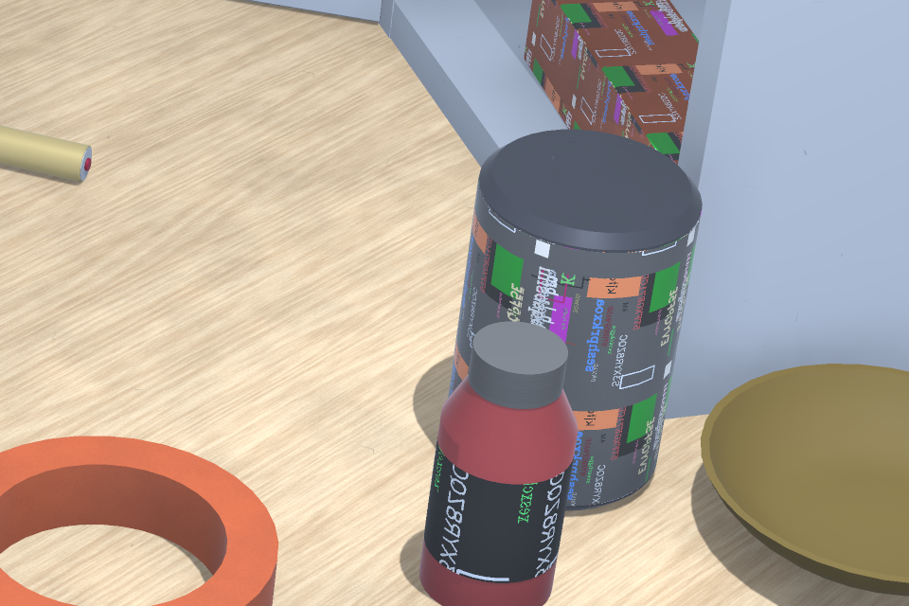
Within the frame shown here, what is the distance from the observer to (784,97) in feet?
3.893

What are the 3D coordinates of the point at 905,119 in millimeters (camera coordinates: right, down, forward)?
(154, -63, 1211)

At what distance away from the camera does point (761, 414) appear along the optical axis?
1225 mm

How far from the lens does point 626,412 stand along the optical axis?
117.3 centimetres

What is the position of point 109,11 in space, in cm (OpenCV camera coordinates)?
(-14.1, -11.9, 145.3)

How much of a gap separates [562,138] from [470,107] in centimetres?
20.6

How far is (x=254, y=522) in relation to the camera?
1.126 m

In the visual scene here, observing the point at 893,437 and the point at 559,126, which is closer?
the point at 893,437

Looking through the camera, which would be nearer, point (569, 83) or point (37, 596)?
point (37, 596)

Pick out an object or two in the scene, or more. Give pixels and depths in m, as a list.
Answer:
- can [589, 282]: 1.139 m

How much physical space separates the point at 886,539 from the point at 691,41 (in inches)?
10.02

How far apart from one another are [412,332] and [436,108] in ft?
0.548

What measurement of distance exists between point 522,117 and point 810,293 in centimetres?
18.7

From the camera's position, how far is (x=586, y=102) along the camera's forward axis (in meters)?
1.357

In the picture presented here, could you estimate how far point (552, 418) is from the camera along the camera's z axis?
1.107 metres

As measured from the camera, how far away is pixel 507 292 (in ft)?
3.780

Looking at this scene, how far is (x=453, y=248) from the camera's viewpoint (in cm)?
132.7

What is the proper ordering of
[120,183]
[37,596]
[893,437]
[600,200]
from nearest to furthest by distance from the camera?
[37,596] < [600,200] < [893,437] < [120,183]
